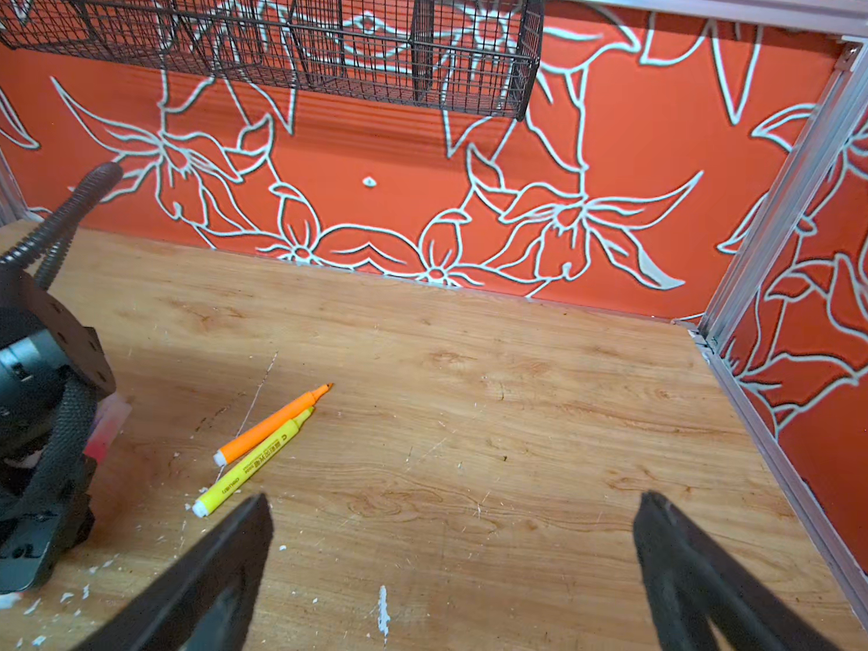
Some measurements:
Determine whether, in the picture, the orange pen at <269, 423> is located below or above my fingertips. above
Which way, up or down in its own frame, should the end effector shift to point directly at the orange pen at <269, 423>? down
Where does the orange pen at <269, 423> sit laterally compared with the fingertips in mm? left: 176 mm
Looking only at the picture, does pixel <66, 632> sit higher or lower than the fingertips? lower
